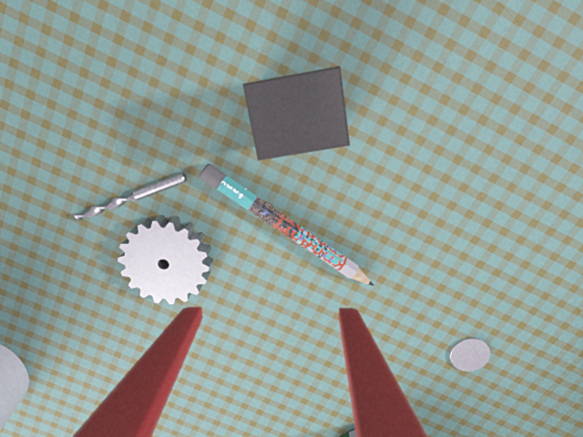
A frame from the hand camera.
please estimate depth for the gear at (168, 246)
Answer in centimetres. ~23 centimetres
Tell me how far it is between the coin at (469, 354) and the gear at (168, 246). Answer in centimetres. ~20 centimetres
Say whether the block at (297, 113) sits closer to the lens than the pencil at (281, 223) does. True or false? true
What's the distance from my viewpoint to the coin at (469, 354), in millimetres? ~256 millimetres
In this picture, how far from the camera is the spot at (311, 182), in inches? ~9 inches
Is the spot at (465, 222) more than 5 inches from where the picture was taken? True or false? true
